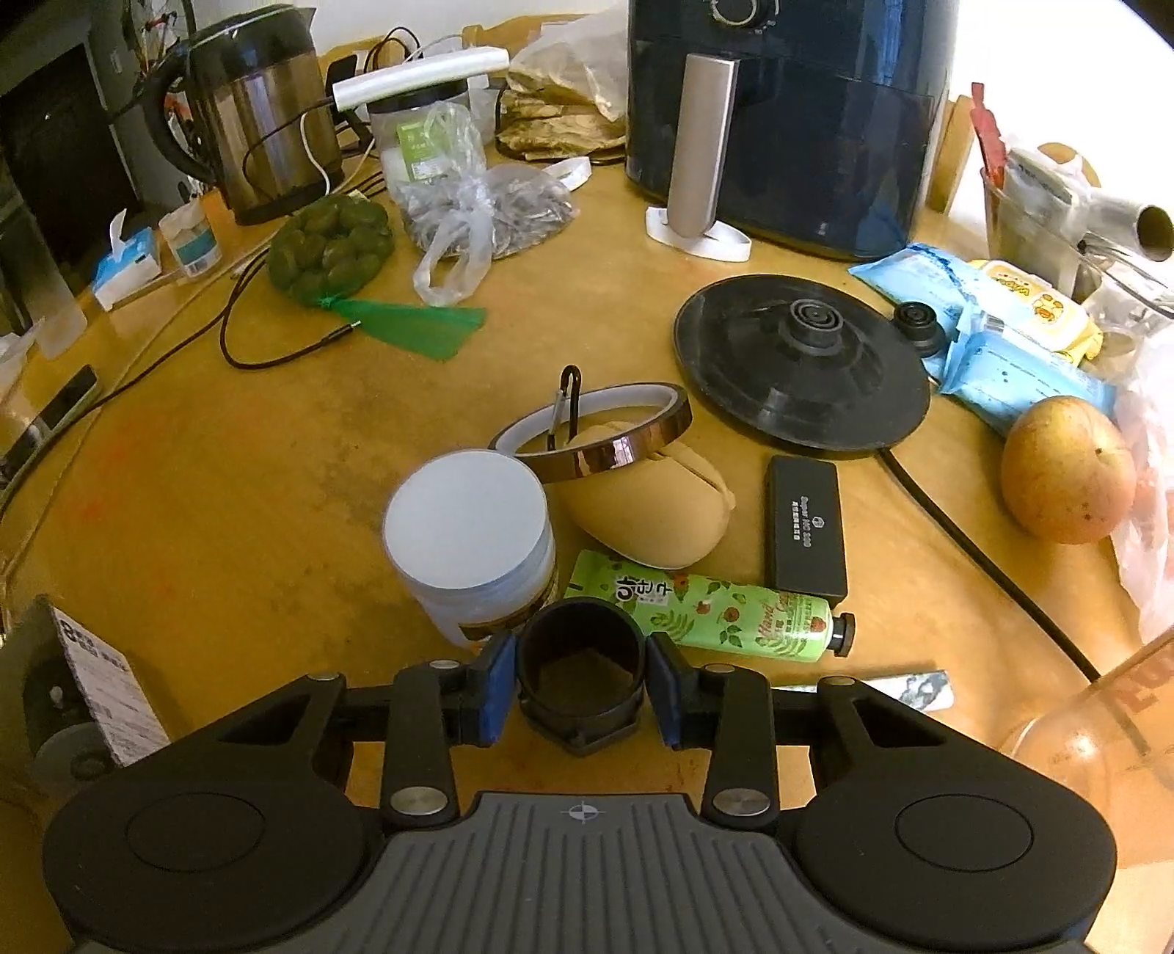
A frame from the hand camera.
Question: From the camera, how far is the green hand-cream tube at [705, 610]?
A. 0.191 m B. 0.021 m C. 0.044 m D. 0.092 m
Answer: A. 0.191 m

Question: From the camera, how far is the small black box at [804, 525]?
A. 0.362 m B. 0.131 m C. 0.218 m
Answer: C. 0.218 m

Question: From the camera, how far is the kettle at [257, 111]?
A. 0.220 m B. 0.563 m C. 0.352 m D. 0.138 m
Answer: C. 0.352 m

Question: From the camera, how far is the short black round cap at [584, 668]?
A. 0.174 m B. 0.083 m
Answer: A. 0.174 m

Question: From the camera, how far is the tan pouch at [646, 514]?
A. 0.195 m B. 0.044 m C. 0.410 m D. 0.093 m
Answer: A. 0.195 m

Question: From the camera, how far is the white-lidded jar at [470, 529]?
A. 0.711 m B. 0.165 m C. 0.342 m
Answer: B. 0.165 m

